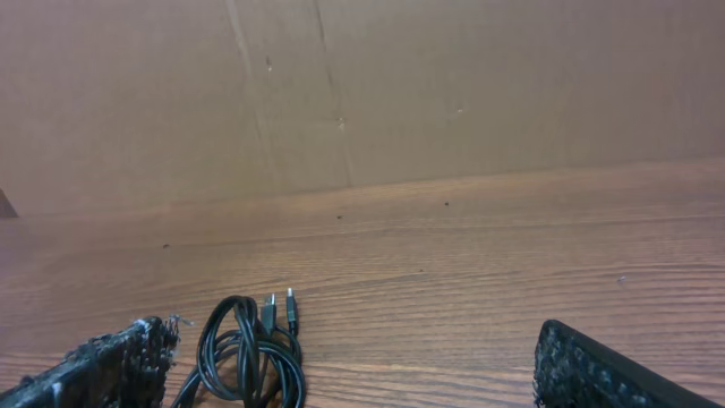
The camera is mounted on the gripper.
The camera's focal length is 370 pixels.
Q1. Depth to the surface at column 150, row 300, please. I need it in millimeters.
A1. 452

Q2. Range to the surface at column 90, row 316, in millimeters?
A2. 446

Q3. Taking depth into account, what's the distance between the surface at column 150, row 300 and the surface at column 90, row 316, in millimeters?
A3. 73

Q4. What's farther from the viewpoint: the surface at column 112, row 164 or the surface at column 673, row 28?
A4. surface at column 112, row 164

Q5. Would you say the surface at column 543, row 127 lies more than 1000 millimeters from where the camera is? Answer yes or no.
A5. No.

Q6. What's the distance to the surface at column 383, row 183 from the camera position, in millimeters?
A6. 645

